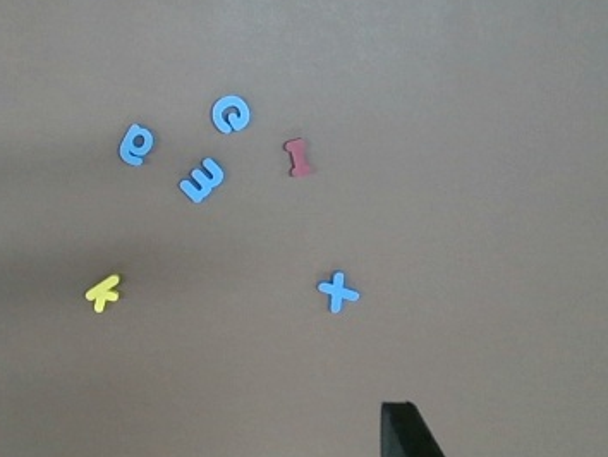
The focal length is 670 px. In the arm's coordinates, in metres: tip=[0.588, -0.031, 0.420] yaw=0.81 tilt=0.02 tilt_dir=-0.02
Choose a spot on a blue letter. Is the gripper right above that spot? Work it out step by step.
Blue letter: at (205, 182)
Going straight down, the gripper lands at: (207, 179)
Gap right in the picture ≈ -0.001 m
Gap up in the picture ≈ -0.003 m
Picture right, in the arm's axes = (cos(yaw), sin(yaw)) = (cos(0.81), sin(0.81)) = (0.689, 0.724)
Picture up, in the arm's axes = (-sin(yaw), cos(yaw)) = (-0.724, 0.689)
Move = gap right · picture right + gap up · picture up = -0.001 · (0.689, 0.724) + (-0.003) · (-0.724, 0.689) = (0.001, -0.003) m
New position = tip + move = (0.588, -0.031) + (0.001, -0.003) = (0.589, -0.034) m
Length of the move = √(0.001² + (-0.003)²) = 0.003 m
Lined up (within 0.02 m)? 0.003 < 0.02, so yes
